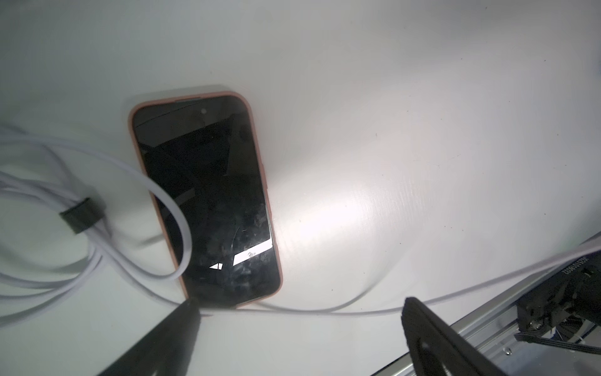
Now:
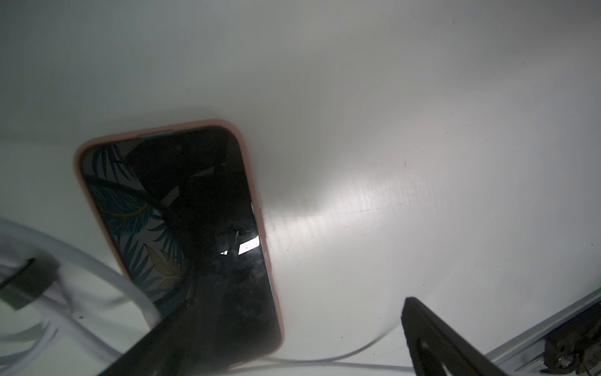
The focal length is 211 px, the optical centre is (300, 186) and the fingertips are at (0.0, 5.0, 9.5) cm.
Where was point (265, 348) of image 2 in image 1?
[266, 291]
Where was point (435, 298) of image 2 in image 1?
[412, 257]
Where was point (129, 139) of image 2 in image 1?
[170, 103]
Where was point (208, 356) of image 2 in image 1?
[217, 296]
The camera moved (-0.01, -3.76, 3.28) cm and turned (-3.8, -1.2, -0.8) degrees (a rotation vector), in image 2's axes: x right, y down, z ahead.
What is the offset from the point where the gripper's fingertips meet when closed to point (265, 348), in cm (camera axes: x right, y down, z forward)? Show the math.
Same point in image 1: (266, 291)
Lens distortion: small
Without the rotation = (266, 291) rotated by (3.8, 1.2, 0.8) degrees = (270, 273)
Parallax in y = 273 − 348 = -75 px
Pixels from centre = 273 − 186 = 87 px
Depth = (focal length × move down − pixels from centre × move ahead) ÷ parallax = (211 × (-3.76) − 87 × 3.28) ÷ (-75) = (-793.36 − 285.36) ÷ (-75) = -1078.72 ÷ (-75) = 14.4 cm
Right of the camera ≈ -2.4 cm
Down from the camera ≈ 10.4 cm
From the fingertips = (right, down, depth) − fingertips = (-2.4, 10.4, 14.4) − (0.0, 5.0, 9.5) = (-2.4, 5.4, 4.9) cm
Between the fingers? no
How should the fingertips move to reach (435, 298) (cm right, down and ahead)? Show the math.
Same point in image 1: (412, 257)
Lens distortion: small
Without the rotation = (412, 257) rotated by (3.8, 1.2, 0.8) degrees = (414, 244)
Parallax in y = 244 − 298 = -54 px
Pixels from centre = 244 − 186 = 58 px
Depth = (focal length × move down − pixels from centre × move ahead) ÷ parallax = (211 × (-3.76) − 58 × 3.28) ÷ (-54) = (-793.36 − 190.24) ÷ (-54) = -983.6 ÷ (-54) = 18.2 cm
Right of the camera ≈ 11.8 cm
Down from the camera ≈ 9.1 cm
From the fingertips = (right, down, depth) − fingertips = (11.8, 9.1, 18.2) − (0.0, 5.0, 9.5) = (11.8, 4.1, 8.7) cm
Between the fingers? no
